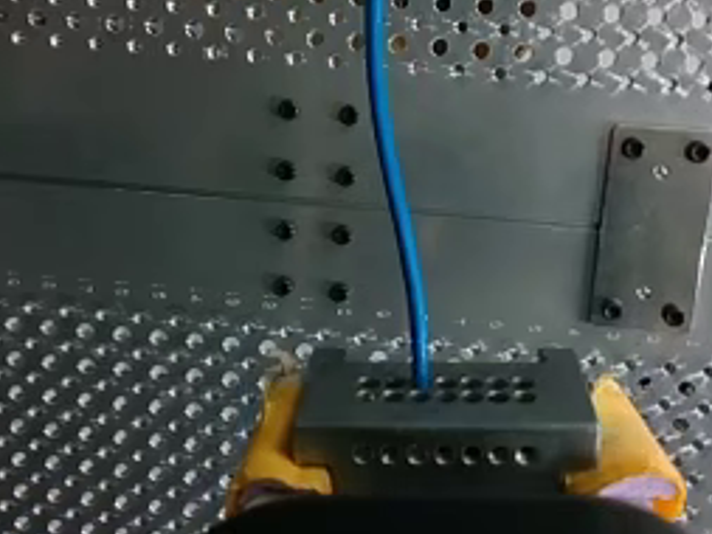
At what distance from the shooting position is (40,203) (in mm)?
461

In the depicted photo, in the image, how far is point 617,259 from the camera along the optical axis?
1.337 ft

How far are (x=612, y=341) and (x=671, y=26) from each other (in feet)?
0.505

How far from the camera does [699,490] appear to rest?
428 millimetres

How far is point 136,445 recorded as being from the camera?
1.583 ft

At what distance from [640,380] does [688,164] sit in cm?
11.2

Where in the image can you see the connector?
(443,408)

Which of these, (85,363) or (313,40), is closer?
(313,40)

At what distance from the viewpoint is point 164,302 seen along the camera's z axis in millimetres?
461

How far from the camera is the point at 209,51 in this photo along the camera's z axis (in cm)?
42.9

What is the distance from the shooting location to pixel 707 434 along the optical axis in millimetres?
422

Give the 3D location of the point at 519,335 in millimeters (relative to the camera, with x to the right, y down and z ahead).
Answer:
(84, 35, 429)

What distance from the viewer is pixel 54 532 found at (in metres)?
0.505

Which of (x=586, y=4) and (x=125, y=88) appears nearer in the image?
(x=586, y=4)

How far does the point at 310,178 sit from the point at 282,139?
0.024 metres

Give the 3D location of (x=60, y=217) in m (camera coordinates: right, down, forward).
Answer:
(-0.153, -0.025, 0.461)

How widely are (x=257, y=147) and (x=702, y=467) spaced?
282mm

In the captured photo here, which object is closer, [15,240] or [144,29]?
[144,29]
